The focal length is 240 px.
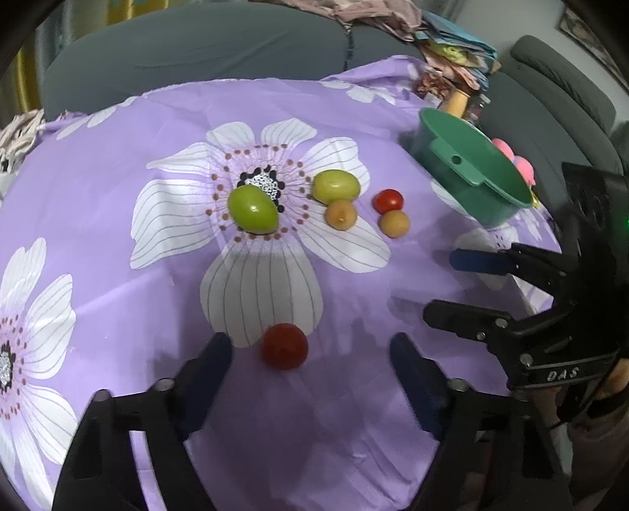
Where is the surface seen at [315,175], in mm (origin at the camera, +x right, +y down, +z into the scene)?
(1, -80, 234)

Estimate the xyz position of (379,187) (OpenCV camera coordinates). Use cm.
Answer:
(7.0, -7.5, 25.2)

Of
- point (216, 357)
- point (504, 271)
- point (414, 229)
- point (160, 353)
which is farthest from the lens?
point (414, 229)

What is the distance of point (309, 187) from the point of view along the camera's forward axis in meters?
0.231

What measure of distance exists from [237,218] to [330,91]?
0.404 meters

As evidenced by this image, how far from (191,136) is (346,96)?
13.51 inches

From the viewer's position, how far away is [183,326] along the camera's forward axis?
116 millimetres

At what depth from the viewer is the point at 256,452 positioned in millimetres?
97

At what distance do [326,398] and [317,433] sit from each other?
0.074 feet

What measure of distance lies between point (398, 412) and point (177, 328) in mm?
142

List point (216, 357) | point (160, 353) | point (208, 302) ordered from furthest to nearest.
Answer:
point (208, 302), point (160, 353), point (216, 357)

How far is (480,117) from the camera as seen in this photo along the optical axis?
61.0cm

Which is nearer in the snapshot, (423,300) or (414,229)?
(423,300)

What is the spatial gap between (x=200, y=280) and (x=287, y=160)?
5.60 inches

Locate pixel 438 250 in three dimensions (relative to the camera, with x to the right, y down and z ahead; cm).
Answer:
(12.3, -0.6, 22.1)

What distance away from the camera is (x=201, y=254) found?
15.2 centimetres

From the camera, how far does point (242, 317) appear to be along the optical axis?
146 millimetres

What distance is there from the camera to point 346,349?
5.99 inches

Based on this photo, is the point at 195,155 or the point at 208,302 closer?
the point at 208,302

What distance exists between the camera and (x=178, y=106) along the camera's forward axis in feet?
0.929

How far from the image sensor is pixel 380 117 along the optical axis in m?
0.387

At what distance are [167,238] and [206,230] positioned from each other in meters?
0.037

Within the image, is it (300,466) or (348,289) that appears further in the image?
(348,289)
